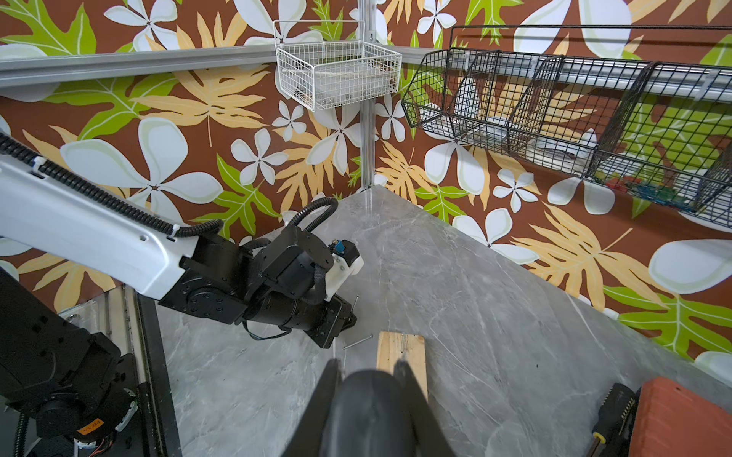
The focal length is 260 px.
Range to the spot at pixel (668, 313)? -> 46.4 centimetres
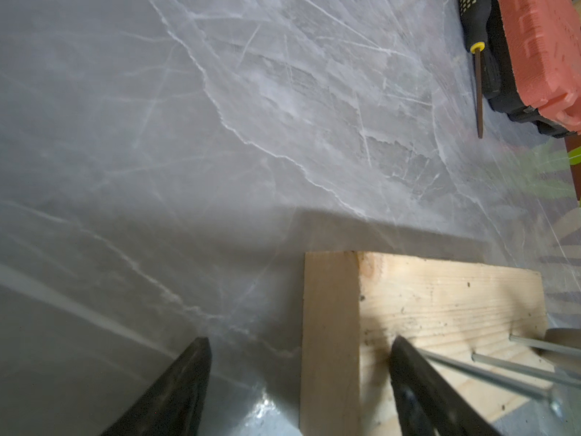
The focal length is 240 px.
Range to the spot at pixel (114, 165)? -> 9.5 centimetres
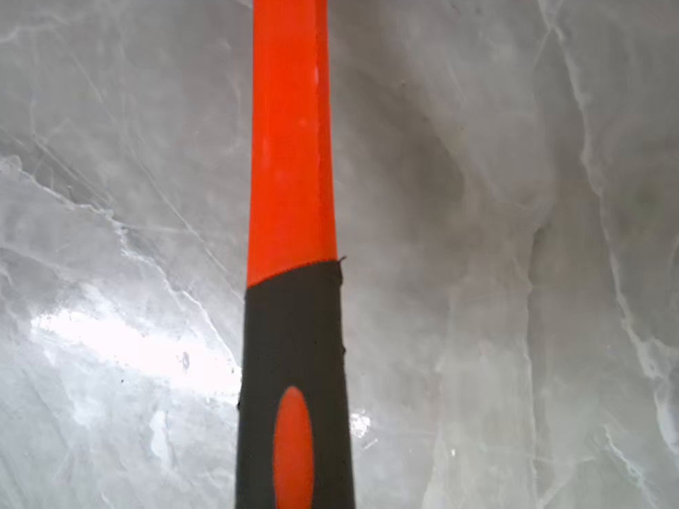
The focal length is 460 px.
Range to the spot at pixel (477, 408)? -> 18.5 centimetres
